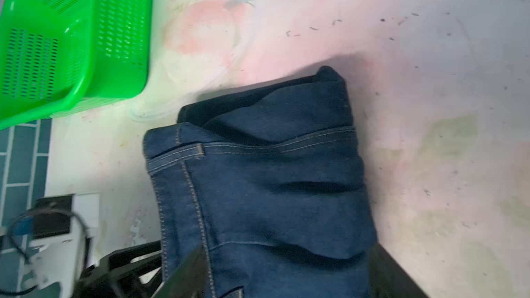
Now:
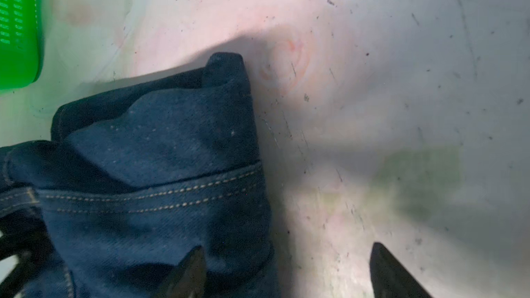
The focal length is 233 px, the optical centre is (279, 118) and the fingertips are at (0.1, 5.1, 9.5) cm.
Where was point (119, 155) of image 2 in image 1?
[271, 122]
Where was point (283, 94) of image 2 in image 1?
[360, 92]
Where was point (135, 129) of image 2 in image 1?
[284, 105]
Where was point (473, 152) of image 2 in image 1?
[483, 116]
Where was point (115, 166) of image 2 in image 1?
[263, 130]
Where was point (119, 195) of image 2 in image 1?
[269, 145]
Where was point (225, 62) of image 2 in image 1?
[327, 72]
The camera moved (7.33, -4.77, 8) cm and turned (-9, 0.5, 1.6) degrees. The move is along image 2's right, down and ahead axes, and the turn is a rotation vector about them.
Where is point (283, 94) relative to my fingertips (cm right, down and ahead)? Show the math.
Match in image 1: (360, 92)
Lens distortion: small
Without the rotation = (360, 92) rotated by (9, -0.5, -1.6) degrees = (359, 52)
Parallax in x = 359 - 283 = 76 px
Pixels from centre = 359 - 279 = 80 px
Depth = (focal length × move right - pixels from centre × move ahead) / parallax = (233 × 7.33 - 80 × 8) / 76 = (1707.89 - 640) / 76 = 1067.89 / 76 = 14.1 cm
Right of the camera = (x - centre x) × depth / focal length = (283 - 279) × 14.1 / 233 = 0.2 cm
Down from the camera = (y - centre y) × depth / focal length = (94 - 118) × 14.1 / 233 = -1.5 cm
Offset = (right, down, depth) - fingertips = (0.2, -1.5, 14.1) - (0.1, 5.1, 9.5) = (0.1, -6.6, 4.6) cm
If I closed now, would that point be between the fingertips? no
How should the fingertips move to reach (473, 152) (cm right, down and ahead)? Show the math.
Match in image 1: (483, 116)
Lens distortion: small
Without the rotation = (483, 116) rotated by (9, -0.5, -1.6) degrees = (482, 73)
Parallax in y = 73 - 152 = -79 px
Pixels from centre = 73 - 118 = -45 px
Depth = (focal length × move down - pixels from centre × move ahead) / parallax = (233 × (-4.77) - (-45) × 8) / (-79) = (-1111.41 - (-360)) / (-79) = -751.41 / (-79) = 9.5 cm
Right of the camera = (x - centre x) × depth / focal length = (473 - 279) × 9.5 / 233 = 7.9 cm
Down from the camera = (y - centre y) × depth / focal length = (152 - 118) × 9.5 / 233 = 1.4 cm
Offset = (right, down, depth) - fingertips = (7.9, 1.4, 9.5) - (0.1, 5.1, 9.5) = (7.8, -3.7, 0.0) cm
If I closed now, would that point be between the fingertips? no
